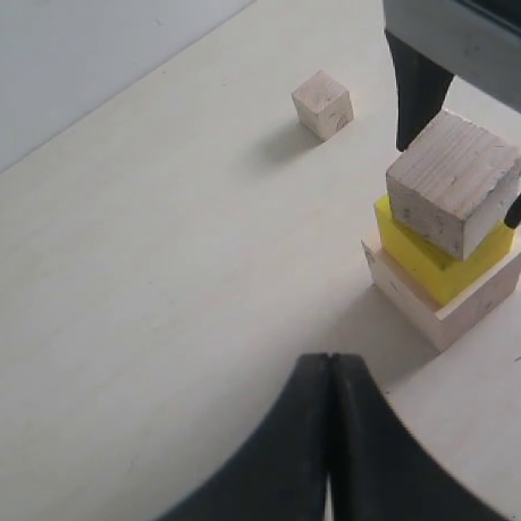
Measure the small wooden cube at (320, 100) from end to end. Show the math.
True size ≈ 5.6 cm
Opposite edges: (304, 81), (342, 128)
Apparent size = sqrt((342 - 304)^2 + (128 - 81)^2) = 60 px
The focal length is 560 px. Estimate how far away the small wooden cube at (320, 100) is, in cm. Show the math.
Distance = focal length * true size / apparent size = 560 * 5.6 / 60 = 52.3 cm
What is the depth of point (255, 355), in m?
0.457
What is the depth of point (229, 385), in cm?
45.0
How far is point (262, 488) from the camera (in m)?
0.069
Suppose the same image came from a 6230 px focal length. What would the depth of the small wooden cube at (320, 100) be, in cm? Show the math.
Distance = focal length * true size / apparent size = 6230 * 5.6 / 60 = 581.5 cm
